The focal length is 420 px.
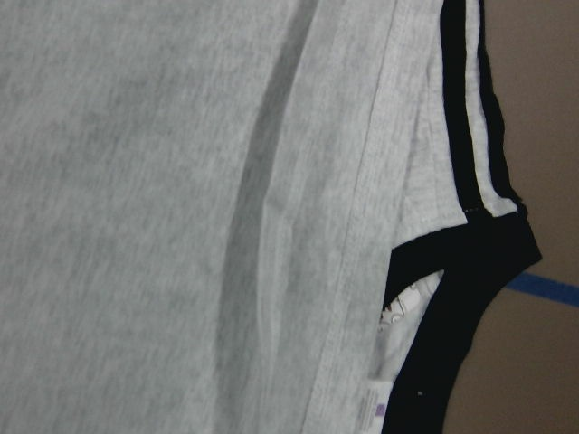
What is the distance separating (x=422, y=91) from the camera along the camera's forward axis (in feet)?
0.647

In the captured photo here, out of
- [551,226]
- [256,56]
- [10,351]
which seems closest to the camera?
[10,351]

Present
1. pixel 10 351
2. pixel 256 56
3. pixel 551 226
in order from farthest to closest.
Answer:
pixel 551 226 → pixel 256 56 → pixel 10 351

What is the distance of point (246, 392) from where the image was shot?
0.560 feet

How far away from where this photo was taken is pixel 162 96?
17.1cm

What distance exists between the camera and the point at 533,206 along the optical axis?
0.686 ft

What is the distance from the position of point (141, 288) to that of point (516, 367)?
0.178m

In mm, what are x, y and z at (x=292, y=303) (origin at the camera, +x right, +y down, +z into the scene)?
(1, 37, 177)

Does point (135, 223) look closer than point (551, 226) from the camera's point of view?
Yes

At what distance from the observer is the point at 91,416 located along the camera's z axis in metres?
0.158

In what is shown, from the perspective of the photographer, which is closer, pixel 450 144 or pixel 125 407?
pixel 125 407

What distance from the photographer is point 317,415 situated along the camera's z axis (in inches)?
6.95

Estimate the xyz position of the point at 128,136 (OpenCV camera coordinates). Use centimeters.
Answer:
(-6.5, -3.1, 16.7)

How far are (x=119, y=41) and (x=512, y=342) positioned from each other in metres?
0.223

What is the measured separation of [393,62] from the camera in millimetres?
195

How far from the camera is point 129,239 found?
164 mm

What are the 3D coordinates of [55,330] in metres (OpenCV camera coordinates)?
(-0.088, 0.043, 0.156)

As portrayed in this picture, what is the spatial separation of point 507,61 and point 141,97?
0.579 feet

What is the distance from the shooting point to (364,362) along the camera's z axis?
0.600 ft

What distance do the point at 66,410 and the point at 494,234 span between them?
0.648 feet

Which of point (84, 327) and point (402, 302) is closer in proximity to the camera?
point (84, 327)

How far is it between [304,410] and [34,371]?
10.6 cm

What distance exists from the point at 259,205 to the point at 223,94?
0.162 feet
